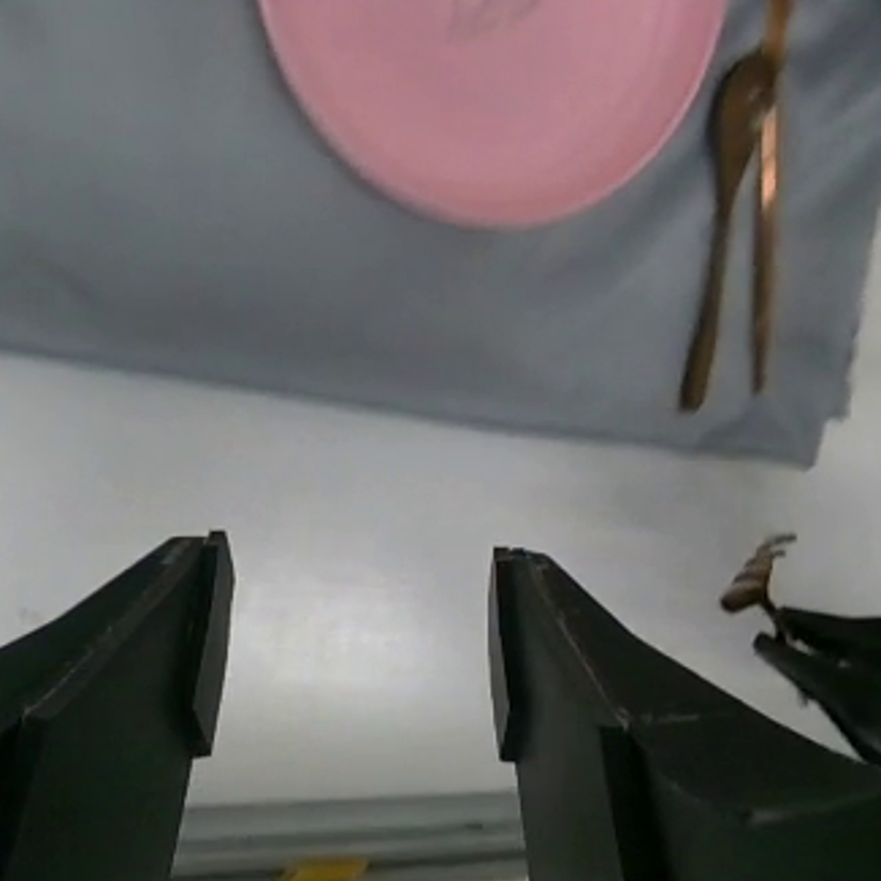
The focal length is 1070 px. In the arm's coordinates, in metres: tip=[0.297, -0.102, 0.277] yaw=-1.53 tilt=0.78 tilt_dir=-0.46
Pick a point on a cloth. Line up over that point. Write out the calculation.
Cloth: pixel (60, 155)
Where the gripper would land: (73, 353)
Error right in the image ~ 0.000 m
Error up in the image ~ 0.066 m
Image right, in the arm's axes = (cos(yaw), sin(yaw)) = (cos(-1.53), sin(-1.53)) = (0.041, -0.999)
Image up, in the arm's axes = (-sin(yaw), cos(yaw)) = (0.999, 0.041)
Move = error right * image right + error up * image up = 0.000 * (0.041, -0.999) + 0.066 * (0.999, 0.041) = (0.066, 0.003) m
Goal = tip + move = (0.297, -0.102) + (0.066, 0.003) = (0.363, -0.099) m
Length of the move = sqrt(0.066**2 + 0.003**2) = 0.066 m
Lined up before moving (within 0.02 m)? 0.066 >= 0.02, so no
